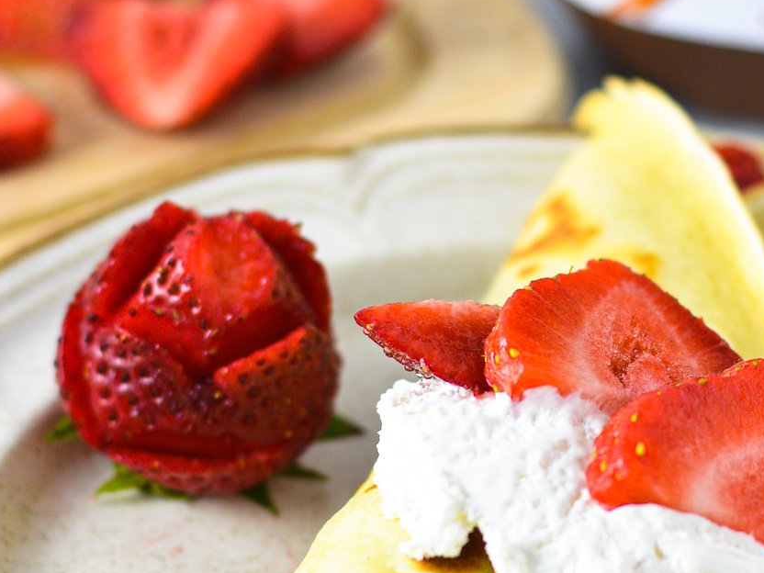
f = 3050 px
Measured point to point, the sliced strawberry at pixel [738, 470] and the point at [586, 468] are 1.9 centimeters apart.
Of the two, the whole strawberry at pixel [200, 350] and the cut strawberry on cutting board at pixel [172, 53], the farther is the cut strawberry on cutting board.
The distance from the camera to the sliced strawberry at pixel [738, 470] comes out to 38.8 centimeters.
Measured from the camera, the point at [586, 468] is 38.8 centimeters away.
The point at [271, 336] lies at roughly 45.3 centimeters from the camera.
